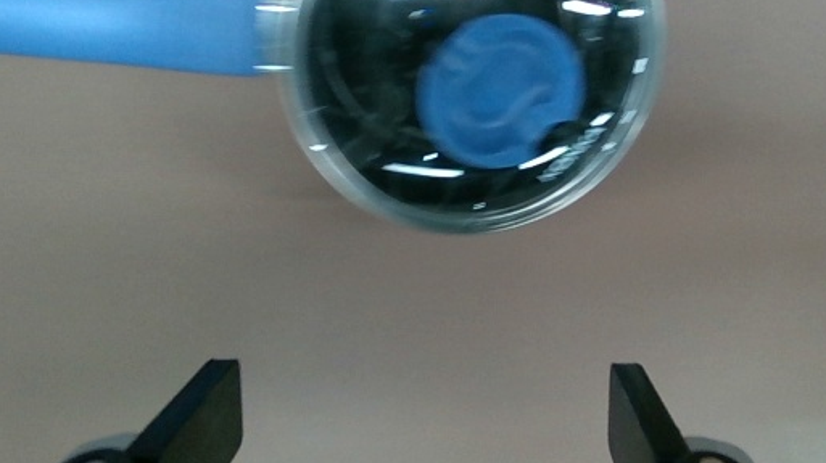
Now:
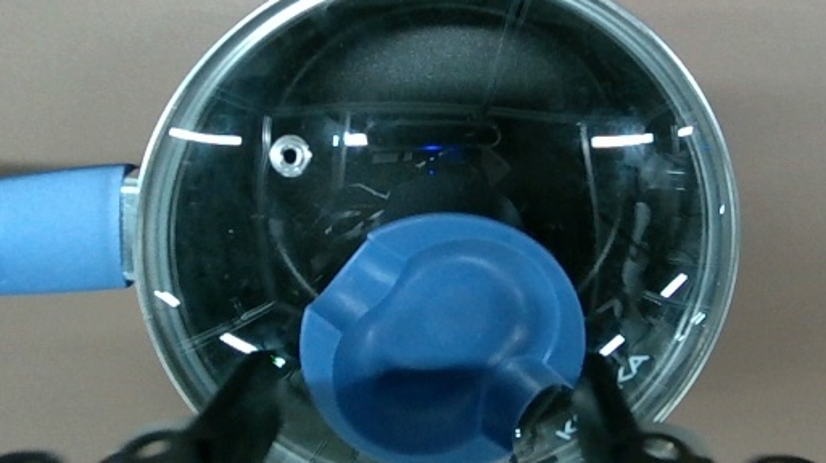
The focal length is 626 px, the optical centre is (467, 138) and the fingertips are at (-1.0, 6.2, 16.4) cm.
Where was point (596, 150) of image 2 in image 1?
[570, 12]
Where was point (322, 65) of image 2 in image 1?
out of view
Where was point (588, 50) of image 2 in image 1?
out of view
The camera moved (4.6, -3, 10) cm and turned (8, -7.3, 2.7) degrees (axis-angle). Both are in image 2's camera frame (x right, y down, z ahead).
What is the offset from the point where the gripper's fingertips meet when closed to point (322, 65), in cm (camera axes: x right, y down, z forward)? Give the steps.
In image 1: out of view, so can't triangulate
Estimated depth ≈ 17.5 cm
Right of the camera = (x - centre x) × depth / focal length = (322 - 467) × 17.5 / 626 = -4.1 cm
Down from the camera = (y - centre y) × depth / focal length = (65 - 138) × 17.5 / 626 = -2.0 cm
From the fingertips = (right, down, depth) - fingertips = (-4.1, -2.0, 17.5) - (-1.0, 6.2, 16.4) = (-3.1, -8.2, 1.1) cm
Between the fingers? no
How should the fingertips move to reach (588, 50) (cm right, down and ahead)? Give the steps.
In image 1: out of view, so can't triangulate
Estimated depth ≈ 18.1 cm
Right of the camera = (x - centre x) × depth / focal length = (588 - 467) × 18.1 / 626 = 3.5 cm
Down from the camera = (y - centre y) × depth / focal length = (50 - 138) × 18.1 / 626 = -2.5 cm
From the fingertips = (right, down, depth) - fingertips = (3.5, -2.5, 18.1) - (-1.0, 6.2, 16.4) = (4.5, -8.7, 1.7) cm
Between the fingers? no
